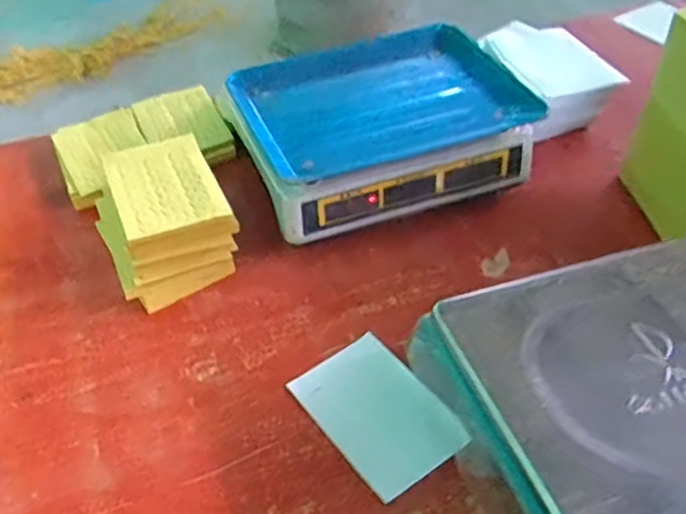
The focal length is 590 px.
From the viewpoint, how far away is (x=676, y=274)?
0.582 m

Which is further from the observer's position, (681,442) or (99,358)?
(99,358)

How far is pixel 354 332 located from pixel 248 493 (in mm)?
207

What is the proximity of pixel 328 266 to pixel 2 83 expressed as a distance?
2172 millimetres

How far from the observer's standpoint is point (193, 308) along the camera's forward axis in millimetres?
657

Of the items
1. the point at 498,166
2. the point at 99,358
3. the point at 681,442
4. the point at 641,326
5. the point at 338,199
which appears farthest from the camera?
the point at 498,166

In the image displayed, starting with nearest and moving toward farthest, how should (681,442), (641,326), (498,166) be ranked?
(681,442) → (641,326) → (498,166)

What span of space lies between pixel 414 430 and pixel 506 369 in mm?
112

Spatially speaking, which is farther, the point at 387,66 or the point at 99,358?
the point at 387,66

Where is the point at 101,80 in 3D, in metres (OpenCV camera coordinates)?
(-1.013, -0.741, 2.412)

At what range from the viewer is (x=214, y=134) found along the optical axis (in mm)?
835

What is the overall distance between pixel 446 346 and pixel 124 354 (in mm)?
331

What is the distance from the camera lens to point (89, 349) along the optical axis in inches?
24.05

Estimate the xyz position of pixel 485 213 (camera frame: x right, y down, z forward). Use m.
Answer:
(0.169, -0.051, 0.792)

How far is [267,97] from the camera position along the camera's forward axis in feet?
2.497

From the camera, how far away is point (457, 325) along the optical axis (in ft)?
1.731

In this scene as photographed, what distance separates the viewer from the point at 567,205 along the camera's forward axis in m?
0.816

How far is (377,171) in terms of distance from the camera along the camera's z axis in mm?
691

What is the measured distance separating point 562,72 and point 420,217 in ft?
1.088

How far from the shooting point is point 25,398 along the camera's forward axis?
0.566 metres

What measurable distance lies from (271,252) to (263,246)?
0.046ft

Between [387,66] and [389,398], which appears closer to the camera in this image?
[389,398]

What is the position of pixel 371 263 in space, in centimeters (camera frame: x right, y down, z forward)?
(2.9, 1.0, 73.2)
